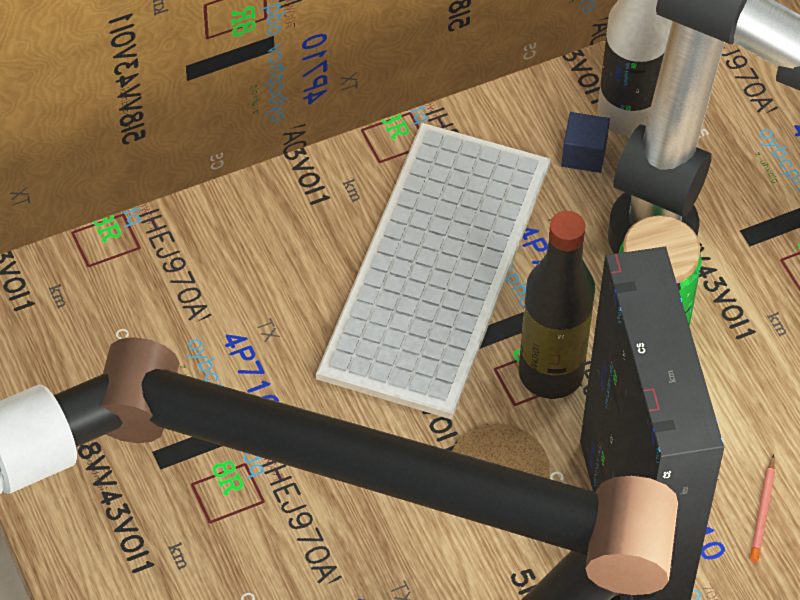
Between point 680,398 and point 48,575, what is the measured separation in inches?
23.57

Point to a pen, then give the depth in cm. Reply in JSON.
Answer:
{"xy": [763, 512], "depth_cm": 246.6}

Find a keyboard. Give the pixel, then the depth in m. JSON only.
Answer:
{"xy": [434, 271], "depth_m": 2.592}

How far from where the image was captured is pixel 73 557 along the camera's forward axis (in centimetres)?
244.0

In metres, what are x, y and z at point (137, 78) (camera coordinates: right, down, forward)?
(-0.269, -0.227, 2.870)

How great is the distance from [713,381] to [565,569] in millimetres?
493

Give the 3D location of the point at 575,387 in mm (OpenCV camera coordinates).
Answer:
(159, 79, 2537)

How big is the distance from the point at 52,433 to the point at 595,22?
109.7 cm

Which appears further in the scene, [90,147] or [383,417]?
[90,147]

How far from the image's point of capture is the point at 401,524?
96.98 inches

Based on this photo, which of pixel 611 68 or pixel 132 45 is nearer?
pixel 611 68

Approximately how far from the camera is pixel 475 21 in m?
3.046

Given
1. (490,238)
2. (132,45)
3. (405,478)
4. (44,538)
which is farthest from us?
(132,45)

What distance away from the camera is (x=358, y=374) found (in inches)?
99.61

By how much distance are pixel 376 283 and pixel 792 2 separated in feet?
1.786

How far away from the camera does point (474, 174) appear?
2655 mm

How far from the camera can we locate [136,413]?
2.291 m

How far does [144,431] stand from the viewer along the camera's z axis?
7.591 feet

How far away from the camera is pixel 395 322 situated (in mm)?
2560
